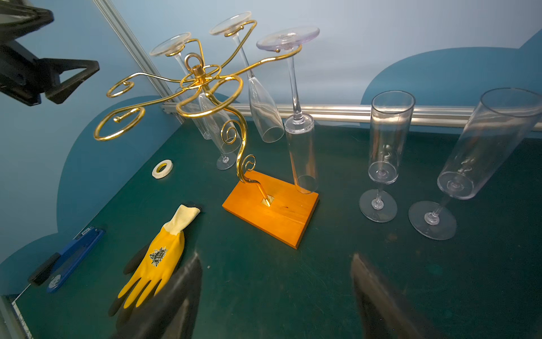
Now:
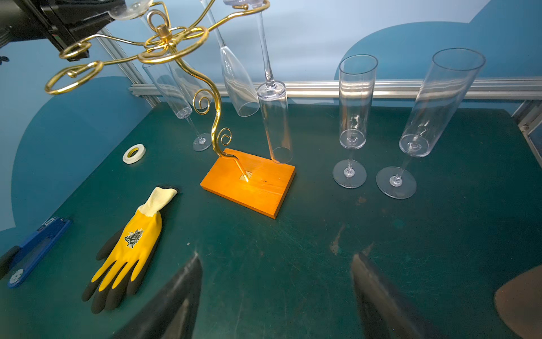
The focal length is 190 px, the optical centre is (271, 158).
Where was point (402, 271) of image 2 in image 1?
[443, 328]
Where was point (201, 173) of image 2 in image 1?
[224, 193]
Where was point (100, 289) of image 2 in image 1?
[125, 306]
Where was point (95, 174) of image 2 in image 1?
[127, 186]
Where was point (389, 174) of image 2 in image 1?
[424, 210]
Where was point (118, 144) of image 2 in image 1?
[149, 159]
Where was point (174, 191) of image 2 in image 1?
[197, 210]
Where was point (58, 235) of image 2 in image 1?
[92, 244]
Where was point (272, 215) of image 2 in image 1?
[293, 245]
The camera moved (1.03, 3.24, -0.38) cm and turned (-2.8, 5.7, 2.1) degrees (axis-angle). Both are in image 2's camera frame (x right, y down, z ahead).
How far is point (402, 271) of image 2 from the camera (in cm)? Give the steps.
Same point in image 1: (443, 328)
Lens distortion: small, but non-square pixels can throw off triangulation
Estimated depth ≈ 30.3 cm
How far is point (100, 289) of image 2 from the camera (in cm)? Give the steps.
Same point in image 1: (125, 306)
Lens distortion: small, but non-square pixels can throw off triangulation
Estimated depth ≈ 36.4 cm
